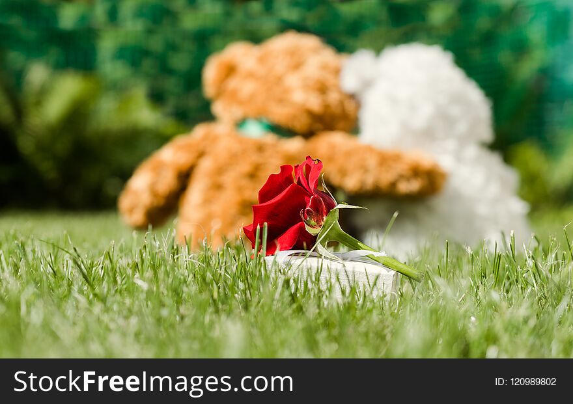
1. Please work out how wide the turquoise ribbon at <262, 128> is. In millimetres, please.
17 mm
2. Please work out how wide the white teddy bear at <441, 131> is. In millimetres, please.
181 mm
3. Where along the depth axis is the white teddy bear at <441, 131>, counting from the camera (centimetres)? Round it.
75 cm
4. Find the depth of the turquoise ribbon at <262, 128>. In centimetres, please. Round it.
77 cm
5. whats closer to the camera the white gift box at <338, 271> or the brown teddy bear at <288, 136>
the white gift box
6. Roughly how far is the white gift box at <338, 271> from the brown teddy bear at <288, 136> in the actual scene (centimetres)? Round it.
29 cm
